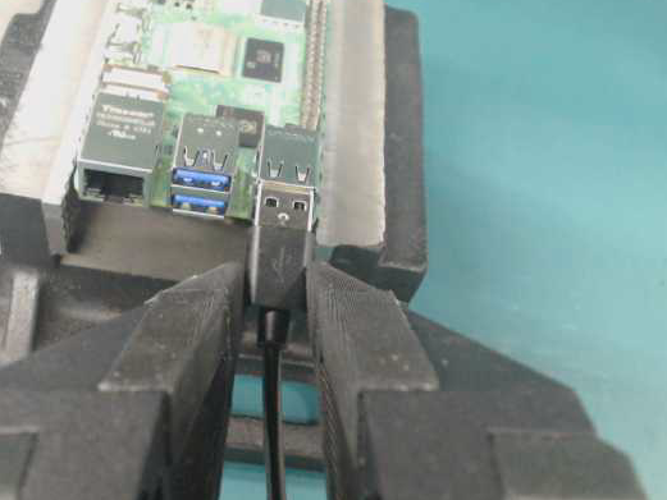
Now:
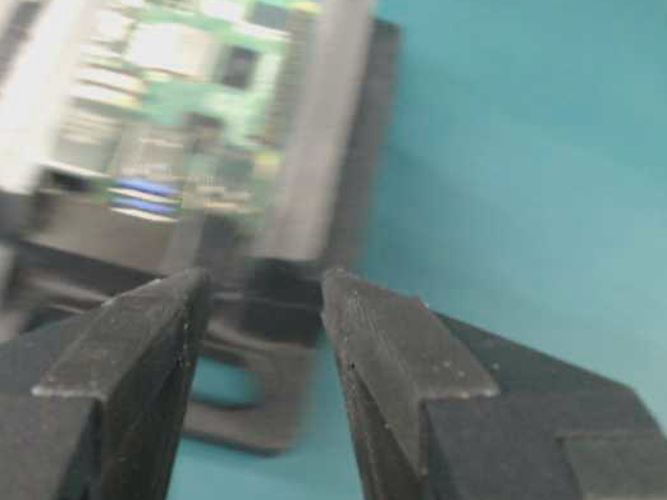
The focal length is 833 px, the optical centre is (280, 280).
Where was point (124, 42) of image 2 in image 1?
[141, 43]
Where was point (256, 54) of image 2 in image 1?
[277, 45]
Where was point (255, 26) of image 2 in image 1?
[270, 18]
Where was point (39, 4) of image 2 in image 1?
[38, 16]
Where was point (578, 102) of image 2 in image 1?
[580, 89]
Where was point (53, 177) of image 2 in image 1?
[89, 180]
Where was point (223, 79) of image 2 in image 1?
[250, 73]
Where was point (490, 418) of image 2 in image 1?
on the gripper
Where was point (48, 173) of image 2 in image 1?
[86, 174]
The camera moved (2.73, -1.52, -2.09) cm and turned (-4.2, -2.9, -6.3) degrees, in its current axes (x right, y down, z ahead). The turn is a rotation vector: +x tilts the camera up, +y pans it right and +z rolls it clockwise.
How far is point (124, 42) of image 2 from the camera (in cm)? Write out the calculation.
Same point in image 1: (141, 43)
Lens distortion: small
With the camera's turn undone = (141, 43) rotated by (4.2, 2.9, 6.3) degrees = (212, -35)
Shift in x = 212 - 124 = 88 px
Pixels from centre = 212 - 280 = -68 px
Depth = (focal length * move right - pixels from centre * move ahead) / shift = (833 * 2.73 - (-68) * (-2.09)) / 88 = (2274.09 - 142.12) / 88 = 2131.97 / 88 = 24.2 cm
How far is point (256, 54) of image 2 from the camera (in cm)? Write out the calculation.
Same point in image 1: (277, 45)
Lens distortion: small
With the camera's turn undone = (277, 45) rotated by (4.2, 2.9, 6.3) degrees = (349, -19)
Shift in x = 349 - 256 = 93 px
Pixels from centre = 349 - 280 = 69 px
Depth = (focal length * move right - pixels from centre * move ahead) / shift = (833 * 2.73 - 69 * (-2.09)) / 93 = (2274.09 - (-144.21)) / 93 = 2418.3 / 93 = 26.0 cm
